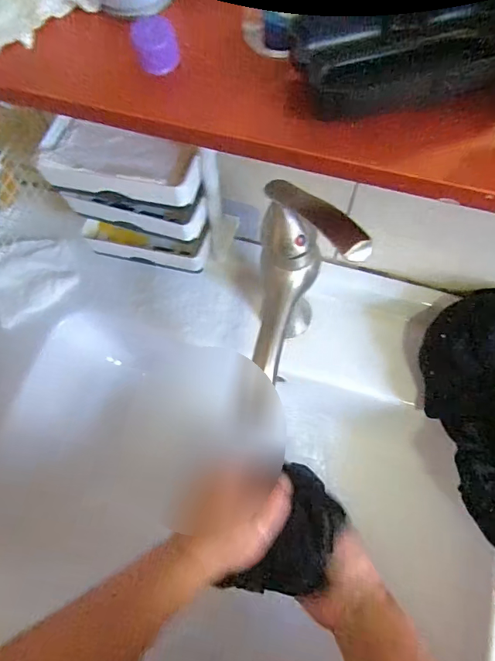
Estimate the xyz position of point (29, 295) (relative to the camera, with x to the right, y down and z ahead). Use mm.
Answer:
(-243, -39, 482)

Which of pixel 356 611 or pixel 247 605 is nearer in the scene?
pixel 356 611

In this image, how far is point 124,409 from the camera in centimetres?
50.6

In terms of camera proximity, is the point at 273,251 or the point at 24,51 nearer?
the point at 24,51

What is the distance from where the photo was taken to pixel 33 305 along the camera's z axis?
0.479m

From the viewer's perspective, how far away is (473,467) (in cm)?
40.1

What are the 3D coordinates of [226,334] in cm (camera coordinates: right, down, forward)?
(-2.4, 0.5, 48.1)

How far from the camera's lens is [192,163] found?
1.050ft

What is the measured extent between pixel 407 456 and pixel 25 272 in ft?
1.560

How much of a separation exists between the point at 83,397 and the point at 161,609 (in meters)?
0.240

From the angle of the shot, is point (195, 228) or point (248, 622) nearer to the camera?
point (195, 228)

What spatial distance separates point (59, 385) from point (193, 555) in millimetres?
235

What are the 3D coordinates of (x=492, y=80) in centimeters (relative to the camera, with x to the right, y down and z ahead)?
(11.0, -11.2, 19.5)

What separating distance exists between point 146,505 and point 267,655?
20.2cm

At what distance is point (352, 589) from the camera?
0.353 metres

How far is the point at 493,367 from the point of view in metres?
0.409

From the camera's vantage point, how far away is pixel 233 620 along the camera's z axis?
0.454 metres

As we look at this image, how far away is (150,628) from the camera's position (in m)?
0.321

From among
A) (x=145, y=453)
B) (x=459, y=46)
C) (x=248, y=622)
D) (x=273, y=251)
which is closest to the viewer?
(x=459, y=46)

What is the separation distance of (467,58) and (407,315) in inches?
11.19

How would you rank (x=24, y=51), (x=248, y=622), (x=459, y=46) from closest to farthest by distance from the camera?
(x=459, y=46), (x=24, y=51), (x=248, y=622)

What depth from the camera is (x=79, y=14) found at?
0.225 metres

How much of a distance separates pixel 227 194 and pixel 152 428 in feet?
0.933
